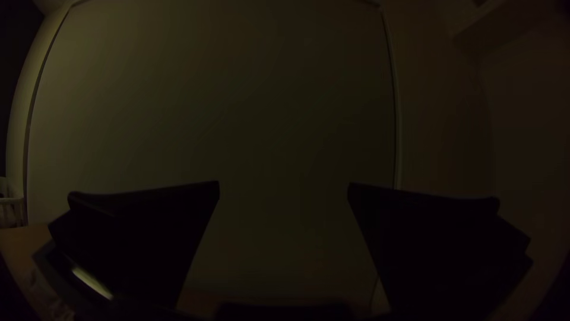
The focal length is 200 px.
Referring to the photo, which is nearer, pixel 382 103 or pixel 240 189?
pixel 240 189

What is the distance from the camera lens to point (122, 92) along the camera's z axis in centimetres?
52.2

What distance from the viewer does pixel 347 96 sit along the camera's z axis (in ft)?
2.11

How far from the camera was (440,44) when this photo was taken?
73.5cm

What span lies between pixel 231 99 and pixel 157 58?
318mm

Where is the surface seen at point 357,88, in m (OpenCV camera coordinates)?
(0.249, -0.159, 0.653)

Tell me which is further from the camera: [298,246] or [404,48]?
[404,48]

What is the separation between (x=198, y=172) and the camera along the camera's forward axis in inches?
21.10

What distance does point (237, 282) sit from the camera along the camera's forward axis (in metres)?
0.50

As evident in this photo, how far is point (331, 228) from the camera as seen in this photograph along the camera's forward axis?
57.8 cm

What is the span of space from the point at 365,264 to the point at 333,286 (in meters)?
0.14

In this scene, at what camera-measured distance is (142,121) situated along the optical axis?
52.3 centimetres

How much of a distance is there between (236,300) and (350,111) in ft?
2.29

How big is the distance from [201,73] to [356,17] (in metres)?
0.64

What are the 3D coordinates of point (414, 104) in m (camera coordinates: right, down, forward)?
(0.479, -0.113, 0.637)

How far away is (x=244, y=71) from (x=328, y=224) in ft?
1.77

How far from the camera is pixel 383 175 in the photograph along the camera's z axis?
0.63m

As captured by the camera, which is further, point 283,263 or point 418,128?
point 418,128

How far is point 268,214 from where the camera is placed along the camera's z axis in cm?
55.3

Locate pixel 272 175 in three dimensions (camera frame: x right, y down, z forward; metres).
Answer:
(-0.033, 0.113, 0.571)

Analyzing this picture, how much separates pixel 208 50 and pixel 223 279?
73.2 centimetres
